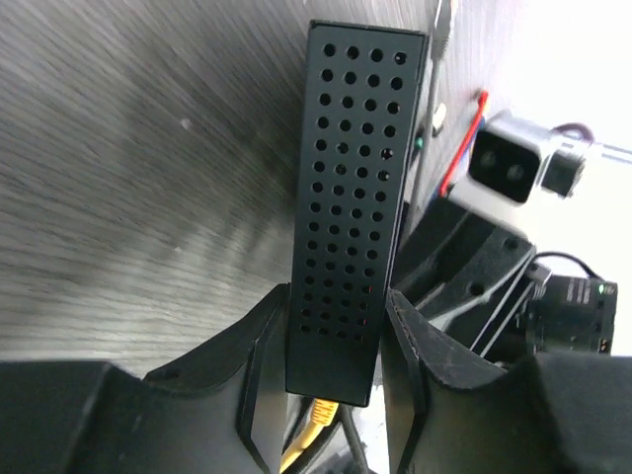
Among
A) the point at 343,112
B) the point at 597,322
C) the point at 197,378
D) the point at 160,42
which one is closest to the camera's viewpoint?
the point at 197,378

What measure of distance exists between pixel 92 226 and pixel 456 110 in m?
0.419

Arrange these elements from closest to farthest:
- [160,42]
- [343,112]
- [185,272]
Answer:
1. [343,112]
2. [160,42]
3. [185,272]

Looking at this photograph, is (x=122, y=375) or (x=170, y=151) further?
(x=170, y=151)

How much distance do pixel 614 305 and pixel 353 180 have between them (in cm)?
25.8

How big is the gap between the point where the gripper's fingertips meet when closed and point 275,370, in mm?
53

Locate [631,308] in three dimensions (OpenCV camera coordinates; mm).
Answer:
(614, 139, 785)

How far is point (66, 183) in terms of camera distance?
0.112 metres

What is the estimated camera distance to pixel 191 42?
13.0 centimetres

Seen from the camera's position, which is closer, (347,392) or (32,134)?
(32,134)

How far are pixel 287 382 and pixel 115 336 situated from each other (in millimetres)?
62

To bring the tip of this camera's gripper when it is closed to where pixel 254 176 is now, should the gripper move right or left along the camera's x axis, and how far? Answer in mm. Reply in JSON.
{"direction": "left", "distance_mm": 31}

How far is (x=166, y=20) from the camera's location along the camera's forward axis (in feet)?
0.393

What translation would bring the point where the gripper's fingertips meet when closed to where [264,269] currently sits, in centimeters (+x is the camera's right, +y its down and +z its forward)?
(-3.1, -0.2, 6.8)

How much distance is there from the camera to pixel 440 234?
0.788 feet

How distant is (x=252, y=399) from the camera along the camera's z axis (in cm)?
7.5

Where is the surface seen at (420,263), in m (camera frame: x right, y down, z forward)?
(0.058, 0.014, 0.232)

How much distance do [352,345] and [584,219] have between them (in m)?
0.918

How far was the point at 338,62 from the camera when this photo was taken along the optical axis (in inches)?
3.77

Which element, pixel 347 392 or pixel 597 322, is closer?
pixel 347 392

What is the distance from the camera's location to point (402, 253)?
23.9cm

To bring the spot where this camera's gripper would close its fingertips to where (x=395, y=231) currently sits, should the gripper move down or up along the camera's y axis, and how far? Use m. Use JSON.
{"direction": "up", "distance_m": 0.020}

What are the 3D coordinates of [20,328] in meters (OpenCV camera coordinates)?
(-0.078, 0.024, 0.115)

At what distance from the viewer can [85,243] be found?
12.3 centimetres

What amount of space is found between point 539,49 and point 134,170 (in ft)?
2.543

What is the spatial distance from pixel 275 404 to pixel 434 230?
0.168m

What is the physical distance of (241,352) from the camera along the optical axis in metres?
0.084
